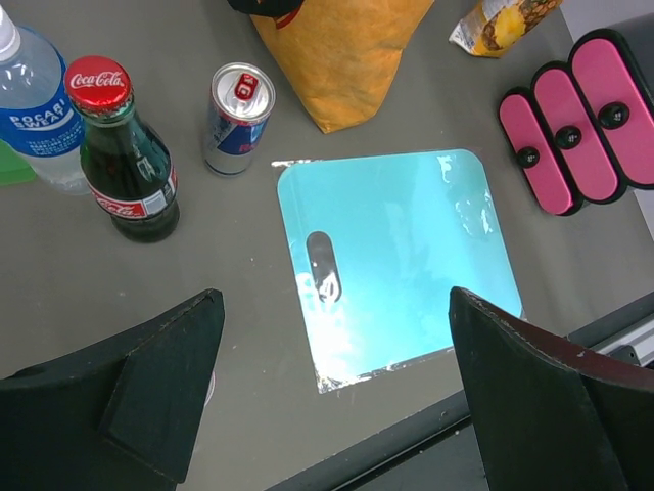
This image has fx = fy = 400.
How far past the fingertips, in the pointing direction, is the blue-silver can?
20.3 cm.
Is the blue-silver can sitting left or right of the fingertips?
Left.
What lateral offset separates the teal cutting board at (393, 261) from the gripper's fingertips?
7.3 cm right.
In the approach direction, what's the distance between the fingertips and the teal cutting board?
22.1 cm.
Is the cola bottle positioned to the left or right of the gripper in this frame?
Left.
